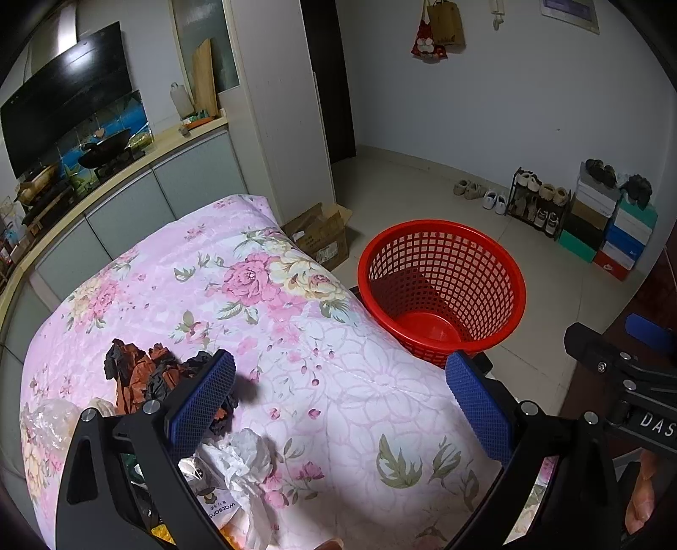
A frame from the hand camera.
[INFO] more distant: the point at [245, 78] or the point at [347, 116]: point at [347, 116]
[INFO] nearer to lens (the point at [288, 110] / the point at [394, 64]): point at [288, 110]
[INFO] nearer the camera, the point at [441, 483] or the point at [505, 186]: point at [441, 483]
